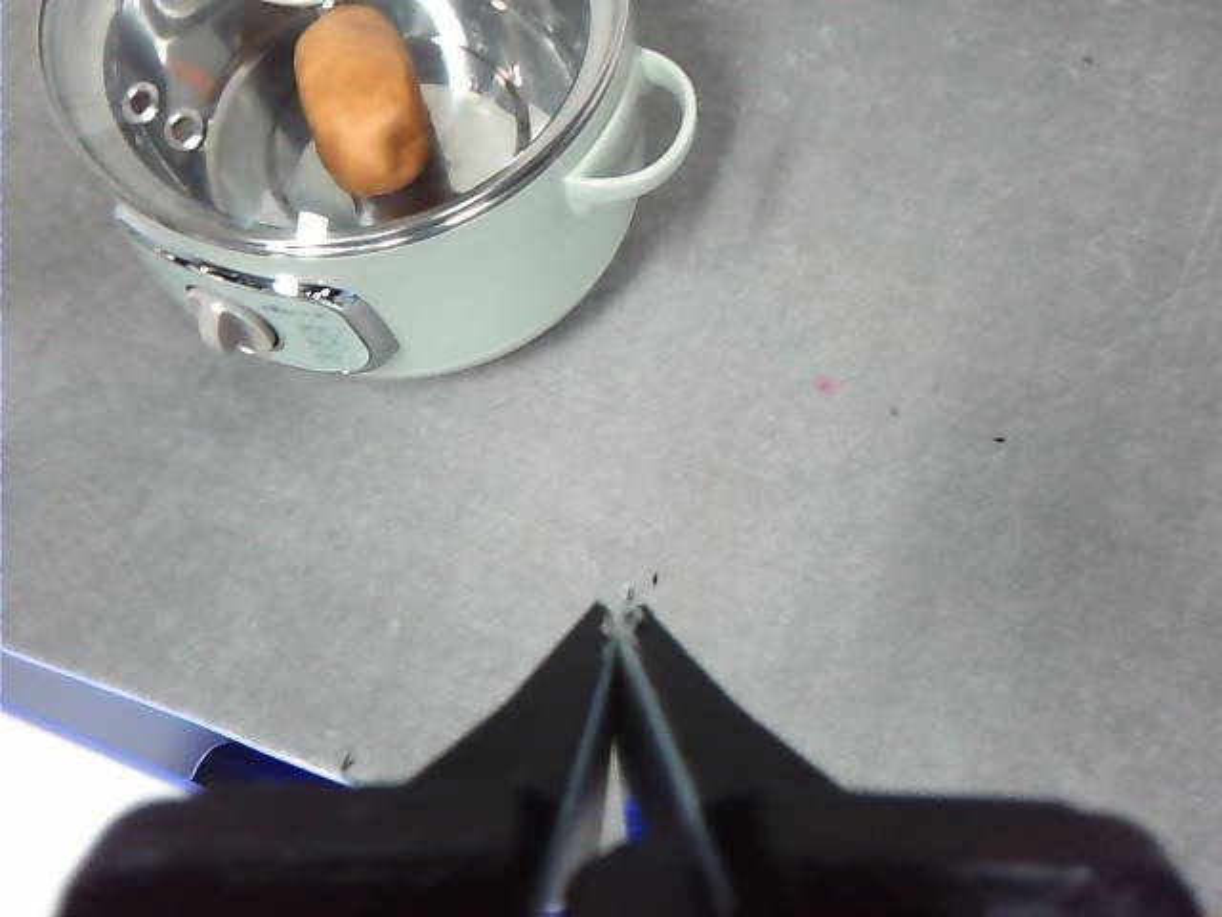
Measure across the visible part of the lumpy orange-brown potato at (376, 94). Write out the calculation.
Physical span ~ 4.9 cm
Endpoints: (308, 118), (417, 81)
Span in pixels = sqrt((417 - 308)**2 + (118 - 81)**2) = 115 px
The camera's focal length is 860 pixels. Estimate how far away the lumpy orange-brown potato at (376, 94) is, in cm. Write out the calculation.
Depth = focal length * physical span / span in pixels = 860 * 4.9 / 115 = 36.6 cm
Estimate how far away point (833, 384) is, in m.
0.445
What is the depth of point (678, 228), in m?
0.474
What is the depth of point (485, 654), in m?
0.408
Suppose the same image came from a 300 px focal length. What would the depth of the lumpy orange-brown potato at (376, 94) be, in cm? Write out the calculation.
Depth = focal length * physical span / span in pixels = 300 * 4.9 / 115 = 12.8 cm
